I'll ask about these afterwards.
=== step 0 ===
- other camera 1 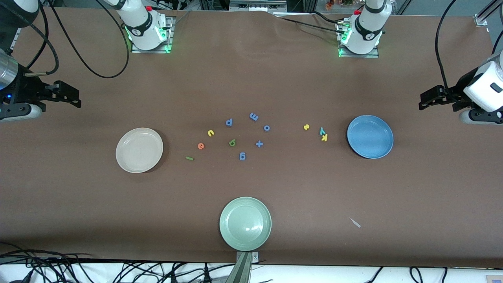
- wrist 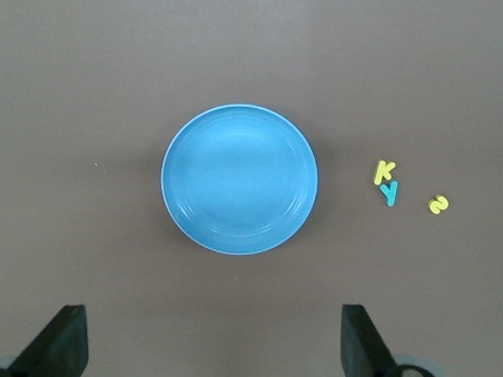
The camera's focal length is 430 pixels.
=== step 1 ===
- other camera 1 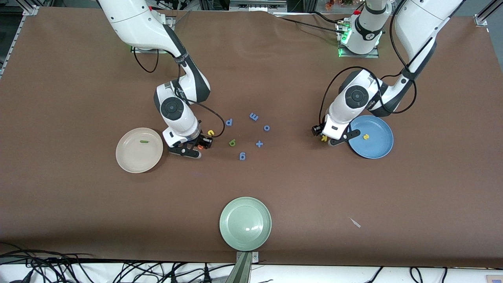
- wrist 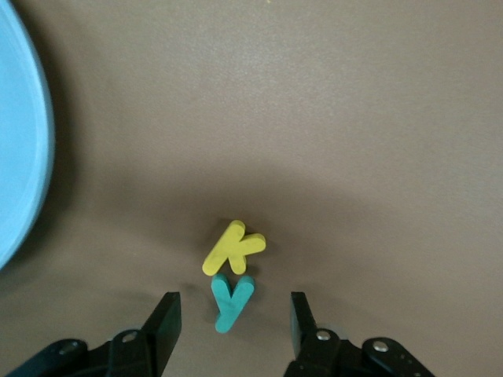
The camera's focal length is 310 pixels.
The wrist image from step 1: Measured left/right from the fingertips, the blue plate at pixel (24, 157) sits 10.6 cm to the left.
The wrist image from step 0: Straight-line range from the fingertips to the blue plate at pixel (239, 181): 40.4 cm.
